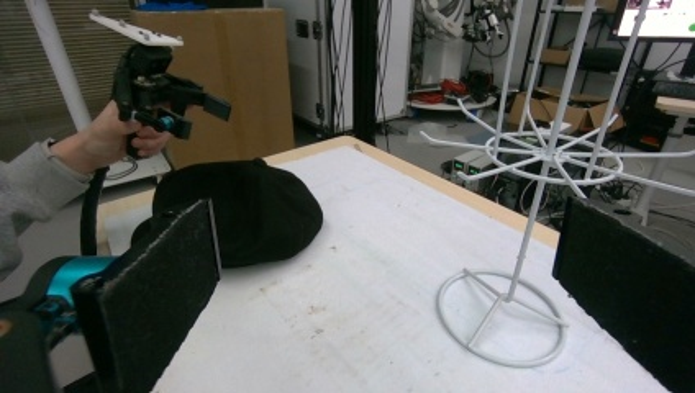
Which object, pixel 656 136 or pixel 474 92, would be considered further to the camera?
pixel 474 92

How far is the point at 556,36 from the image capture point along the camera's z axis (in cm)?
302.3

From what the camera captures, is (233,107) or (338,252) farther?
(233,107)

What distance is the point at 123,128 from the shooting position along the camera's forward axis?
1.427 feet

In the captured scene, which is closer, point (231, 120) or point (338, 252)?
point (338, 252)

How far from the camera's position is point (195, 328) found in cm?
38.8

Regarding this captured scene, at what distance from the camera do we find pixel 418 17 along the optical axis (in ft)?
10.22

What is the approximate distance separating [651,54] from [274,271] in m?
3.18

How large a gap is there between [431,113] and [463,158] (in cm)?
129.7

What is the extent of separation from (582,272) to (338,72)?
5.768 ft

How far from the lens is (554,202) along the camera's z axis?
1796 millimetres

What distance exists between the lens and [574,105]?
2421 millimetres

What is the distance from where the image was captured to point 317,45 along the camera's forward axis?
2299 millimetres

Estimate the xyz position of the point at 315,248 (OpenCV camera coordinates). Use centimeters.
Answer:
(-4.5, 7.5, 51.1)

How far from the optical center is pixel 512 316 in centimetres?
39.7

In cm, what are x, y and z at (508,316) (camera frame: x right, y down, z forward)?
(18.1, 13.6, 39.7)

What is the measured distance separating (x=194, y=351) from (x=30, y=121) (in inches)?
122.92
